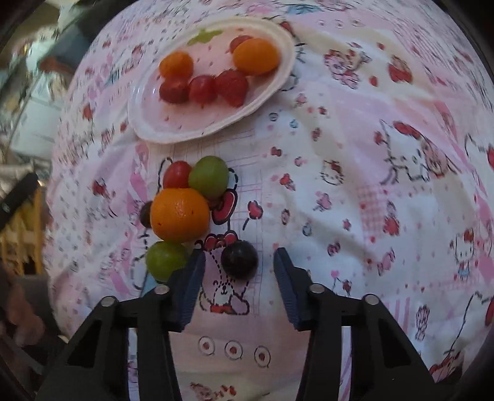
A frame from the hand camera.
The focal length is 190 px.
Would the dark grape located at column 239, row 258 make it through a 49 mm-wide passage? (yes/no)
Yes.
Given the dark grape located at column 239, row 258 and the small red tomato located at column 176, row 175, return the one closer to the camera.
dark grape
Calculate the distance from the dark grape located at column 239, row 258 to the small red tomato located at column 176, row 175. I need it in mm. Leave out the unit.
83
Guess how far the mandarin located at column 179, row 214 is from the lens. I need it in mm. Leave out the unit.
118
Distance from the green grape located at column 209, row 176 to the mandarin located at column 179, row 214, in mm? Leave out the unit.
35
